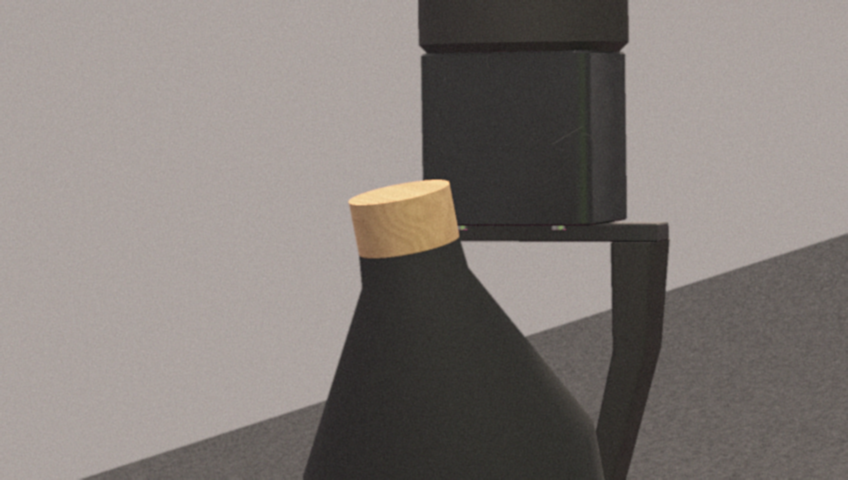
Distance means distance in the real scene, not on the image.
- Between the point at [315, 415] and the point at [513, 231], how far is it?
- 4687 millimeters.
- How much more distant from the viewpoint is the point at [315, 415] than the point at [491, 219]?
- 4685 millimeters.
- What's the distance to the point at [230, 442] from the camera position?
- 5587 millimeters.
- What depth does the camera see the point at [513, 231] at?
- 1004 millimeters.
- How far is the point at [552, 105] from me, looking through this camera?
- 979 millimeters.
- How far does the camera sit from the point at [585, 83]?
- 977 millimeters.
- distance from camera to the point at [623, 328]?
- 988 millimeters.
